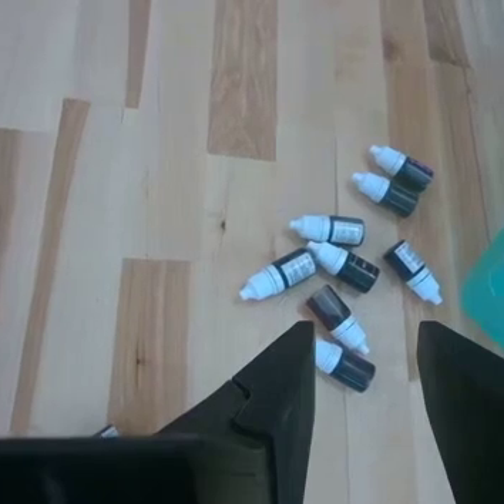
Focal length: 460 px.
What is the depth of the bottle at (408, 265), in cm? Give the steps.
Actual size: about 5.0 cm
Edge pixels: (392, 246), (440, 302)
Size in pixels = sqrt((440 - 392)^2 + (302 - 246)^2) = 74 px
Distance from the camera = focal length * actual size / size in pixels = 460 * 5.0 / 74 = 31.1 cm
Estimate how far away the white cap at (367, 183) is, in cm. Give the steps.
Actual size: about 2.3 cm
Edge pixels: (354, 177), (384, 192)
Size in pixels = sqrt((384 - 354)^2 + (192 - 177)^2) = 34 px
Distance from the camera = focal length * actual size / size in pixels = 460 * 2.3 / 34 = 31.1 cm
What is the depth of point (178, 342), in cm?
26.2
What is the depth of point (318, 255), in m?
0.291
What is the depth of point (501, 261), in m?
0.284
